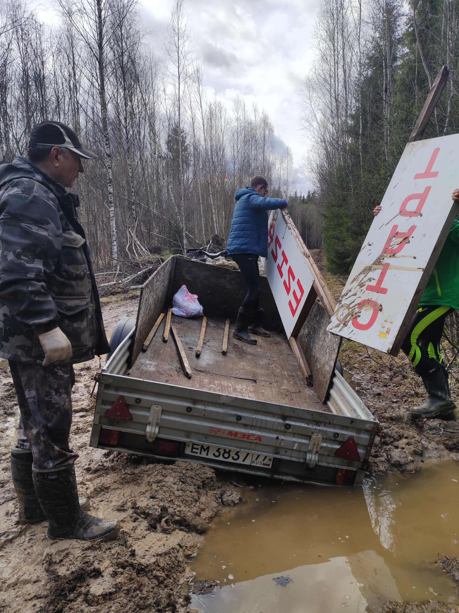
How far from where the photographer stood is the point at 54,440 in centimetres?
200

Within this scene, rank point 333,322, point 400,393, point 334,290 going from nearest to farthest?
point 333,322 → point 400,393 → point 334,290

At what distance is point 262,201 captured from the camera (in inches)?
188

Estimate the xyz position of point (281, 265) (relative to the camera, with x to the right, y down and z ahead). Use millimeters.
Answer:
(681, -544, 5076)

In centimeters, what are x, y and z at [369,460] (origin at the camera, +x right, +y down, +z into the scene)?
(115, 126, 308)

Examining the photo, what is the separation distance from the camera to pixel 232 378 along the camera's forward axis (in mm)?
3669

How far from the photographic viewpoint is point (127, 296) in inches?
424

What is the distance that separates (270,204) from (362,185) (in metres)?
9.18

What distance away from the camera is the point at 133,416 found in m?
2.50

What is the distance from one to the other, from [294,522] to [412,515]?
2.70 feet

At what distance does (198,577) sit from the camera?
6.38 feet

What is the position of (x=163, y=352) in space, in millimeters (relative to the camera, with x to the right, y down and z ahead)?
(-675, 475, 3964)

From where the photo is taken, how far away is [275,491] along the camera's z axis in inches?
108

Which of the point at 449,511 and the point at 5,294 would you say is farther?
the point at 449,511

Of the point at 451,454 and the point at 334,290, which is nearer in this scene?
the point at 451,454

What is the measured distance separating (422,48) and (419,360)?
11588 mm

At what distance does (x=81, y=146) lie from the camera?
2287 millimetres

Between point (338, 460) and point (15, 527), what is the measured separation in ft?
6.63

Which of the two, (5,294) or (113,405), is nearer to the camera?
(5,294)

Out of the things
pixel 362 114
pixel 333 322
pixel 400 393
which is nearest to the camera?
pixel 333 322

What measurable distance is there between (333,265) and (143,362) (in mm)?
13634

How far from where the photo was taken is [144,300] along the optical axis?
3617mm

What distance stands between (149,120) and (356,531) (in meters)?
21.2
